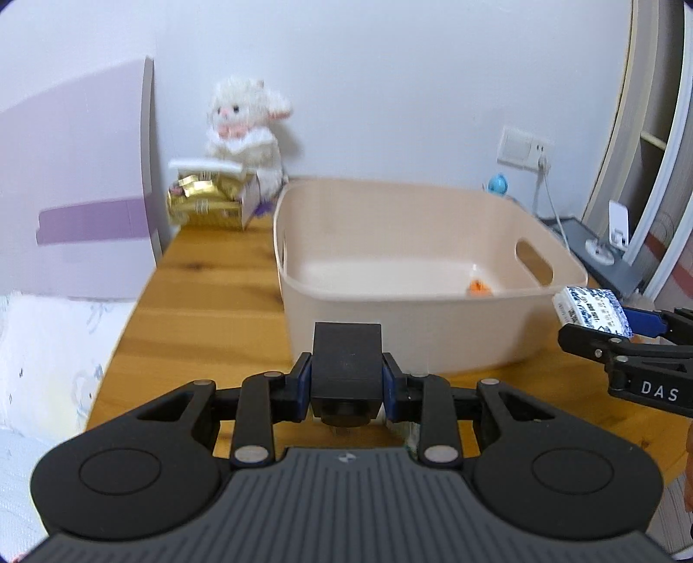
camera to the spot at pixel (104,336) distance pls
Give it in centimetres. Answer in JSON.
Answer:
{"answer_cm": 56.1}
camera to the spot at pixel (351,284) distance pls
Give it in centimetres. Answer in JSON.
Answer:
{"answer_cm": 39.7}
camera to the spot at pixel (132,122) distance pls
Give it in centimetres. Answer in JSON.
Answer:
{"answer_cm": 47.0}
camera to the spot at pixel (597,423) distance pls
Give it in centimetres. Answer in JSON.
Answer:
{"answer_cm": 25.1}
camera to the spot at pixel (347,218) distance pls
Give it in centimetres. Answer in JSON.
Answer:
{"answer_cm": 38.3}
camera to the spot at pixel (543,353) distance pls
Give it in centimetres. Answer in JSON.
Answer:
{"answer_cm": 33.1}
